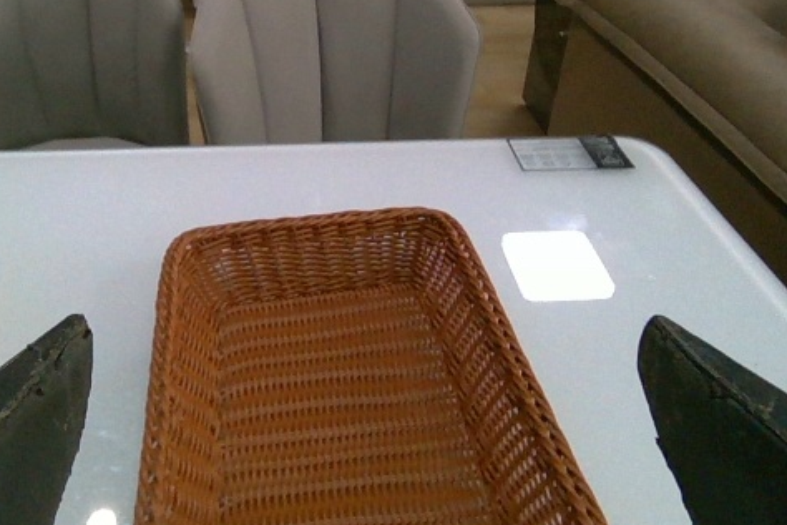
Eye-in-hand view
- end effector to the brown basket at [344, 409] axial: 25.7 centimetres
